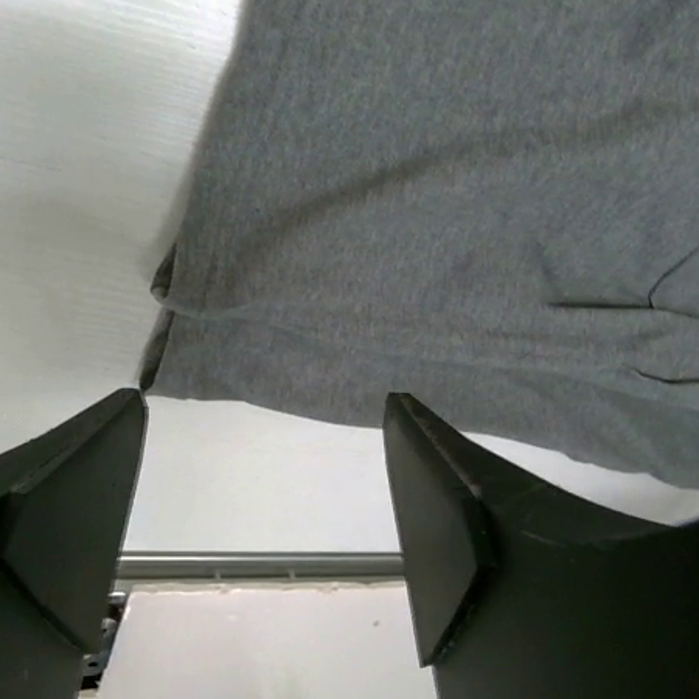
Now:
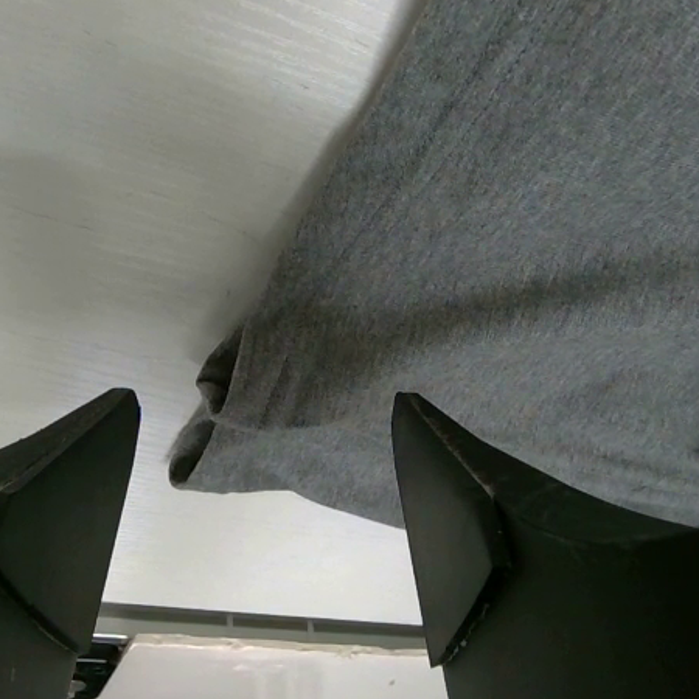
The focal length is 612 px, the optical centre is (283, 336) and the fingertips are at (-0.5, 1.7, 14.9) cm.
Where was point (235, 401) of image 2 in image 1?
[178, 285]
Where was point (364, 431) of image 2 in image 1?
[288, 324]
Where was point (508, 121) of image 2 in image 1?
[323, 45]
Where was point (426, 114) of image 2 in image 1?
[273, 51]
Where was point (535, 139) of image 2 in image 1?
[342, 54]
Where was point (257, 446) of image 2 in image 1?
[206, 352]
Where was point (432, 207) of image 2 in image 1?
[292, 118]
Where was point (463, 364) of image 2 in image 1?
[346, 247]
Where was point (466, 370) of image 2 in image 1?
[351, 254]
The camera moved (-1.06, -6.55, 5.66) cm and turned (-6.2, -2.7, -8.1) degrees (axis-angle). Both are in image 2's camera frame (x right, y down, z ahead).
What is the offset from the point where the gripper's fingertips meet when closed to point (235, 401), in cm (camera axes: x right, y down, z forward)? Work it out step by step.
Same point in image 1: (178, 285)
Lens distortion: small
With the camera's turn undone = (178, 285) rotated by (6.2, 2.7, 8.1) degrees = (219, 206)
Shift in y = 206 - 401 = -195 px
Pixels from centre = 206 - 336 = -130 px
Depth = (focal length × move down - pixels from centre × move ahead) / shift = (612 × (-6.55) - (-130) × 5.66) / (-195) = (-4008.6 - (-735.8)) / (-195) = -3272.8 / (-195) = 16.8 cm
Right of the camera = (x - centre x) × depth / focal length = (235 - 283) × 16.8 / 612 = -1.3 cm
Down from the camera = (y - centre y) × depth / focal length = (401 - 336) × 16.8 / 612 = 1.8 cm
From the fingertips = (right, down, depth) - fingertips = (-1.3, 1.8, 16.8) - (-0.5, 1.7, 14.9) = (-0.8, 0.1, 1.9) cm
Would the fingertips close on that exact spot? maybe
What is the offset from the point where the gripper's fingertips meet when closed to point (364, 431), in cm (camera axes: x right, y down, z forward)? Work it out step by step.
Same point in image 1: (288, 324)
Lens distortion: small
With the camera's turn undone = (288, 324) rotated by (6.2, 2.7, 8.1) degrees = (323, 260)
Shift in y = 260 - 431 = -171 px
Pixels from centre = 260 - 336 = -76 px
Depth = (focal length × move down - pixels from centre × move ahead) / shift = (612 × (-6.55) - (-76) × 5.66) / (-171) = (-4008.6 - (-430.16)) / (-171) = -3578.44 / (-171) = 20.9 cm
Right of the camera = (x - centre x) × depth / focal length = (364 - 283) × 20.9 / 612 = 2.8 cm
Down from the camera = (y - centre y) × depth / focal length = (431 - 336) × 20.9 / 612 = 3.2 cm
From the fingertips = (right, down, depth) - fingertips = (2.8, 3.2, 20.9) - (-0.5, 1.7, 14.9) = (3.3, 1.5, 6.0) cm
Would the fingertips close on that exact spot? no
